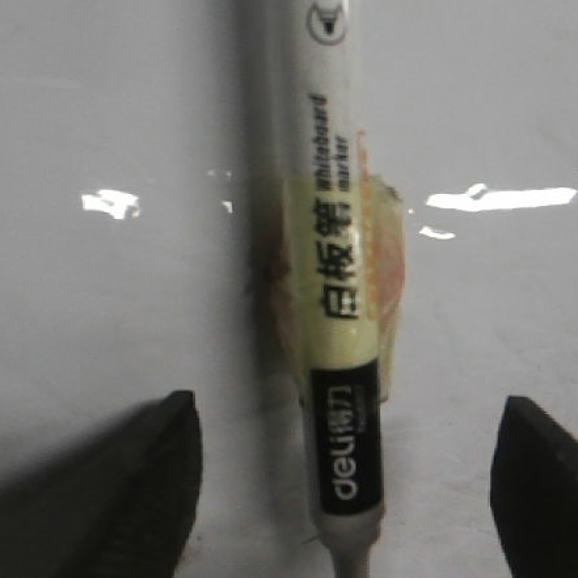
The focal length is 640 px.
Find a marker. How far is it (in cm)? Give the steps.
Location: (328, 180)
Endpoints: (292, 283), (374, 279)
Apparent size = sqrt((374 - 292)**2 + (283 - 279)**2) = 82 px
Physical size ~ 1.5 cm
Distance = focal length * physical size / apparent size = 640 * 1.5 / 82 = 11.7 cm
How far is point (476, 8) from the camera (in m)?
0.144
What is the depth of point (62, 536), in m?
0.069
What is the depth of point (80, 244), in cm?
11.8
